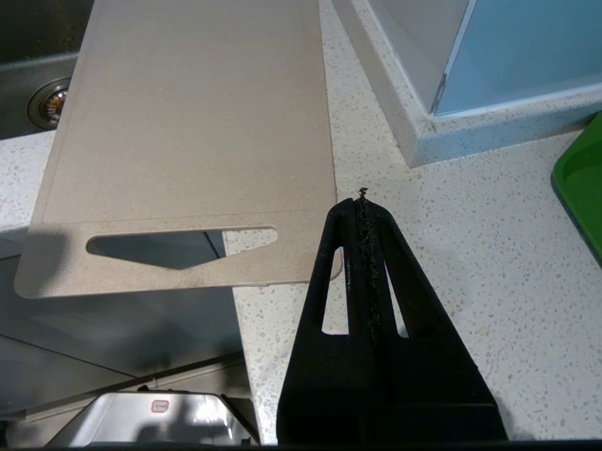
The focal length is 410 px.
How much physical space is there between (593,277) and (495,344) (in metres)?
0.10

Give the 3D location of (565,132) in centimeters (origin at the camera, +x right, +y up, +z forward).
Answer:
(25.1, 8.8, 37.2)

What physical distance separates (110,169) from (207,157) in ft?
0.28

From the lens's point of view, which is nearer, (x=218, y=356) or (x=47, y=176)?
(x=47, y=176)

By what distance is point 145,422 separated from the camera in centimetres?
82.5

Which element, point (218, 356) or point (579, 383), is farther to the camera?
point (218, 356)

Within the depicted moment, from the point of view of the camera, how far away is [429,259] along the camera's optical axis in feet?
1.05

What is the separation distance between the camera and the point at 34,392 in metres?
0.86

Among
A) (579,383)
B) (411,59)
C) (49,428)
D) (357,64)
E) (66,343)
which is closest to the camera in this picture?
(579,383)

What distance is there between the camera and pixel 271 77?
41.4 cm

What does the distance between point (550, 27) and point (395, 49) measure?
12.2cm

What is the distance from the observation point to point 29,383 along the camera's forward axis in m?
0.80

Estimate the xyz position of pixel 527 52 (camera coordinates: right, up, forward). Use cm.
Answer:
(16.7, 12.8, 29.2)

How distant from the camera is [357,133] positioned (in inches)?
14.97

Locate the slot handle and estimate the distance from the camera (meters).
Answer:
(180, 243), 0.345 meters

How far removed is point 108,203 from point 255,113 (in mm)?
155

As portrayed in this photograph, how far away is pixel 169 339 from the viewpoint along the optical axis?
31.27 inches

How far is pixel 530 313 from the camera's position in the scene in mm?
297
